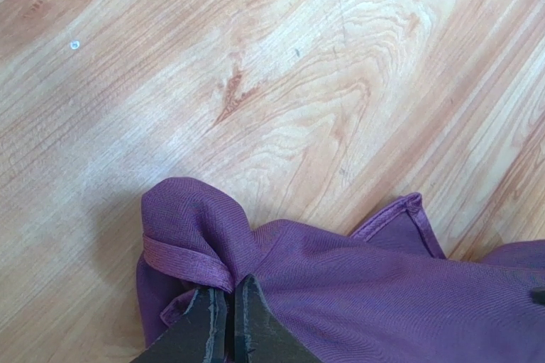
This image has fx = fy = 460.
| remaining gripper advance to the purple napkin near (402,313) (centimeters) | 0.8 |
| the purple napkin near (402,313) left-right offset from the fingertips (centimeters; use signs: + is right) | 6.6 |
